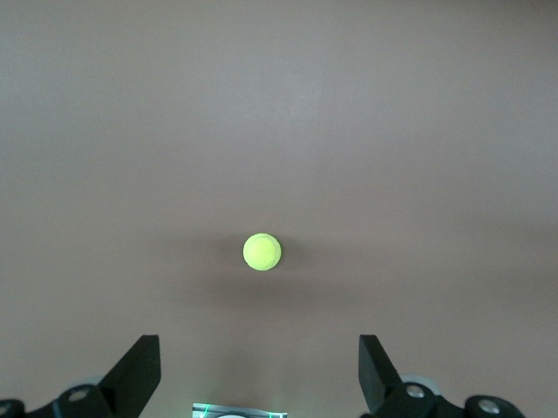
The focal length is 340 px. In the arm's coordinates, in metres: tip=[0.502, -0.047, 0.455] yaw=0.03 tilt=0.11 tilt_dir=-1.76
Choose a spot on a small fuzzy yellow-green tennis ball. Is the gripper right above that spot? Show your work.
Small fuzzy yellow-green tennis ball: at (262, 248)
Spot straight below the gripper: (281, 198)
Gap right in the image ≈ -0.032 m
Gap up in the image ≈ -0.076 m
Image right, in the arm's axes = (cos(yaw), sin(yaw)) = (cos(0.03), sin(0.03)) = (1.000, 0.030)
Image up, in the arm's axes = (-sin(yaw), cos(yaw)) = (-0.030, 1.000)
Move = gap right · image right + gap up · image up = -0.032 · (1.000, 0.030) + (-0.076) · (-0.030, 1.000) = (-0.030, -0.077) m
New position = tip + move = (0.502, -0.047) + (-0.030, -0.077) = (0.472, -0.124) m
Distance to move = √((-0.030)² + (-0.077)²) = 0.083 m
Lined up (within 0.02 m)? 0.083 ≥ 0.02, so no
